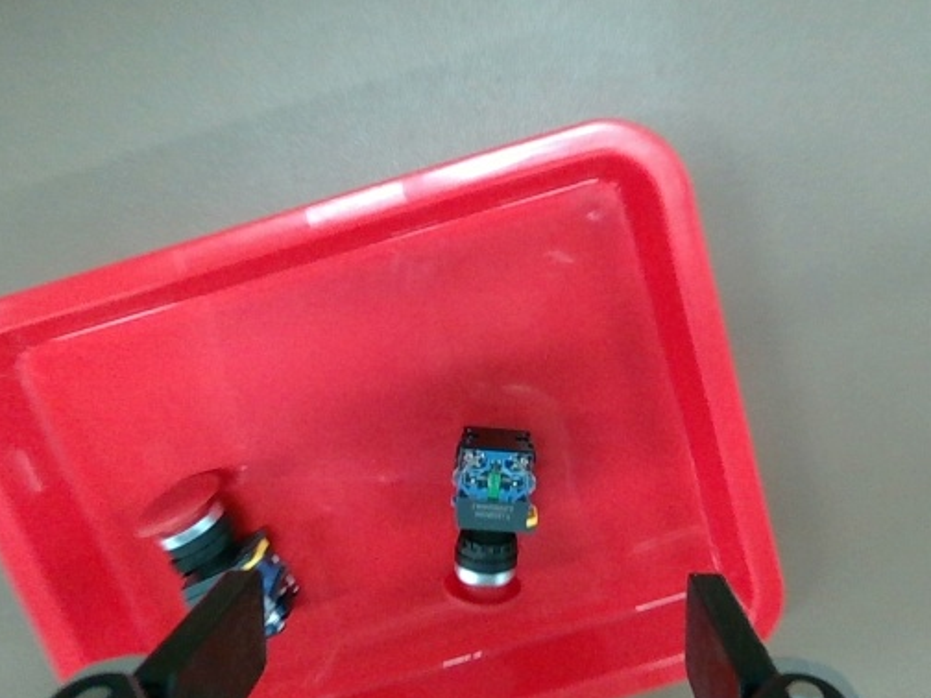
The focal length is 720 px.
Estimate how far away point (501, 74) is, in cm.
30.9
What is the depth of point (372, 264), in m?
0.32
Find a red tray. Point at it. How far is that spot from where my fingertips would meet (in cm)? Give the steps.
Where the fingertips would meet: at (478, 589), depth ~ 16.4 cm
Red tray: at (309, 351), depth ~ 32.9 cm
Ahead = object depth - fingertip depth = 32.9 - 16.4 = 16.5 cm
Right of the fingertips ~ -8.8 cm
Down from the fingertips ~ -4.7 cm
Straight-line distance = sqrt(ahead**2 + right**2 + down**2) = sqrt(16.5**2 + (-8.8)**2 + (-4.7)**2) = 19.3 cm
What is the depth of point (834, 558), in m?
0.37
